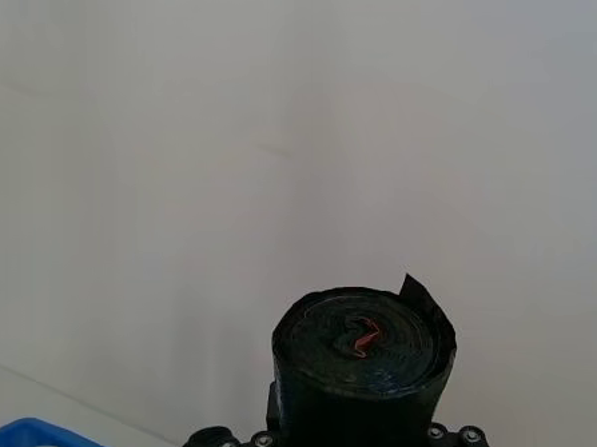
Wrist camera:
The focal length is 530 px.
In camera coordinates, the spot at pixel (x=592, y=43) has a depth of 34.1 cm.
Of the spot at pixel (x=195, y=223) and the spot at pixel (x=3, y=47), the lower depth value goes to the spot at pixel (x=195, y=223).
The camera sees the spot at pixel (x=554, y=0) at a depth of 35.1 cm.
